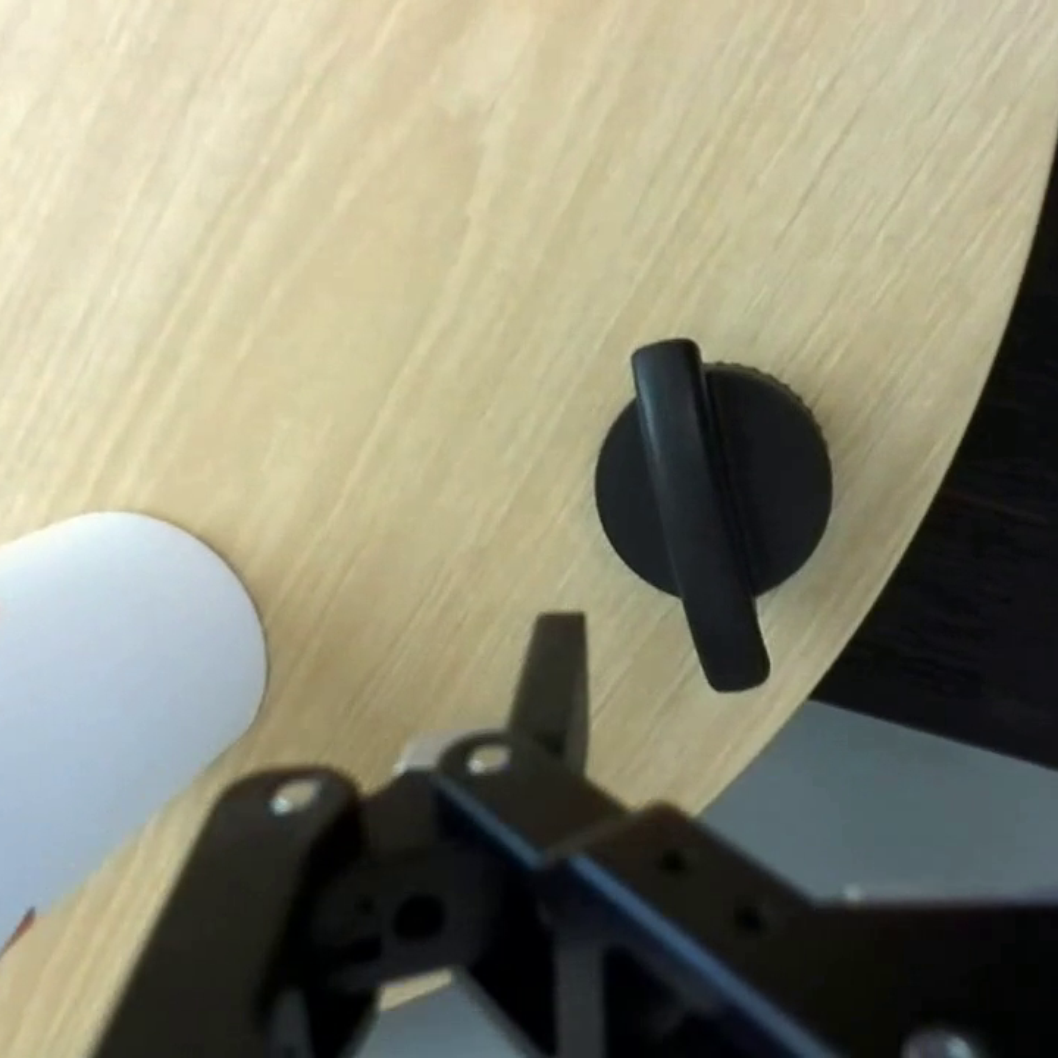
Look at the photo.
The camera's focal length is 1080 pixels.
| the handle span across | 19mm |
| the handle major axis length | 91mm |
